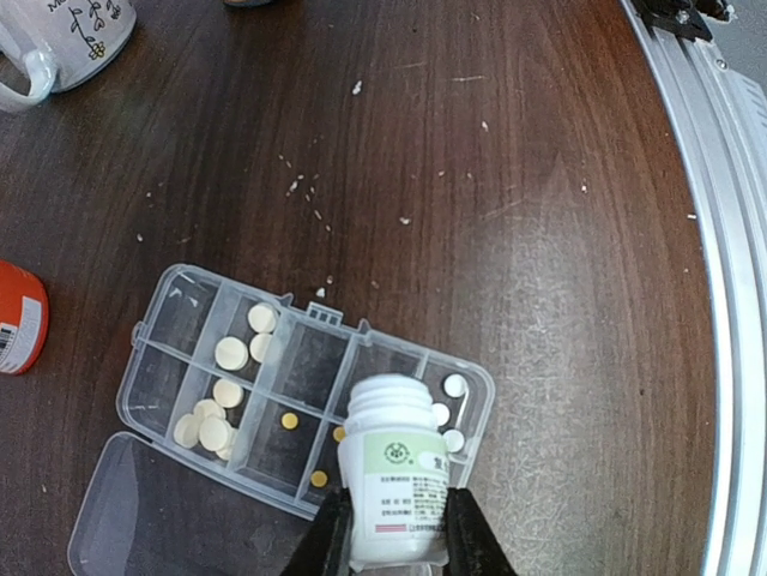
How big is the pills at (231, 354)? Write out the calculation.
True span ≈ 1.2 cm
Endpoints: (231, 336), (231, 370)
Span in pixels = 370 - 336 = 34 px
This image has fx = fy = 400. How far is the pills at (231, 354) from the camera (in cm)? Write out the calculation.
Distance from the camera = focal length * true span / span in pixels = 400 * 1.2 / 34 = 14.1 cm
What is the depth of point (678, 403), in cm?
14.6
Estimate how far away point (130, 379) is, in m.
0.127
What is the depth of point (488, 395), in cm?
13.1
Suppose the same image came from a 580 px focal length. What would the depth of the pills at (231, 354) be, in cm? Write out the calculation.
Distance from the camera = focal length * true span / span in pixels = 580 * 1.2 / 34 = 20.5 cm
